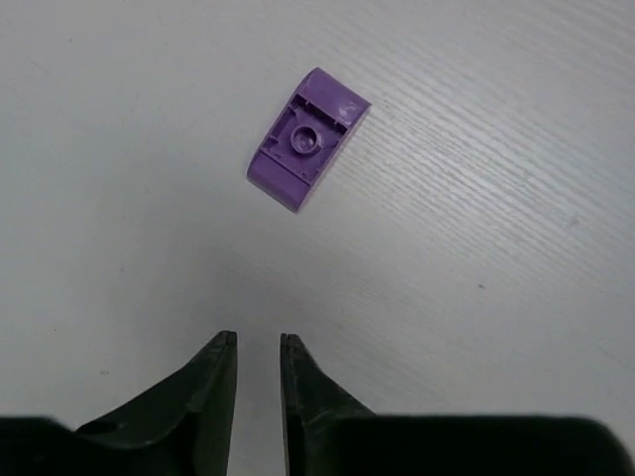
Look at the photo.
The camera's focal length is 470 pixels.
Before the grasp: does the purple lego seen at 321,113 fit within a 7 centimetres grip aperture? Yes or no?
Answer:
Yes.
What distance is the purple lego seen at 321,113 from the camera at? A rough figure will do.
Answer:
Roughly 22 centimetres.
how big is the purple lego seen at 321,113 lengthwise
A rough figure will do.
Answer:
Roughly 6 centimetres.
